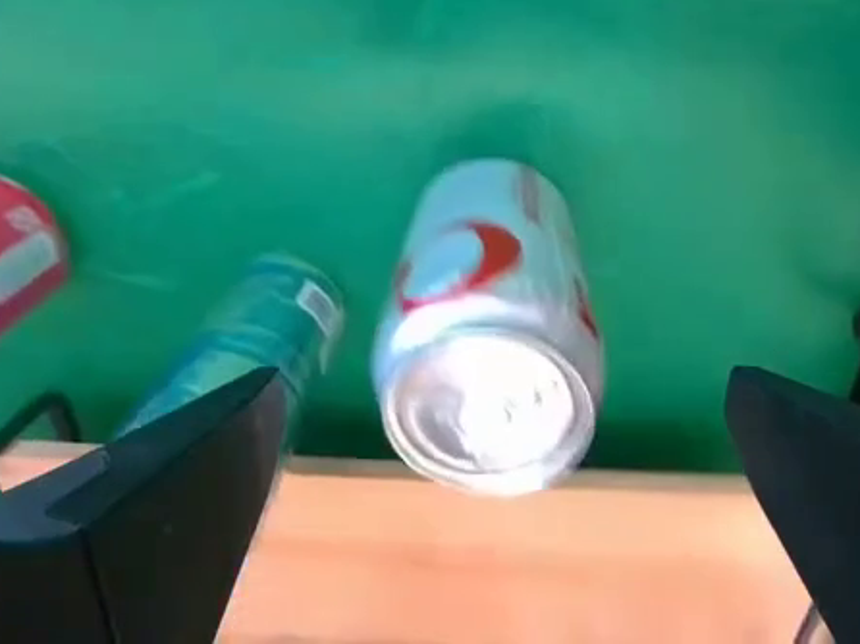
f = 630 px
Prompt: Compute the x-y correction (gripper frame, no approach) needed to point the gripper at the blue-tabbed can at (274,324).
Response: Left 3.3 inches, down 1.6 inches

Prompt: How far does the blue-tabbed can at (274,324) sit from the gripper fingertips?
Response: About 6.4 inches

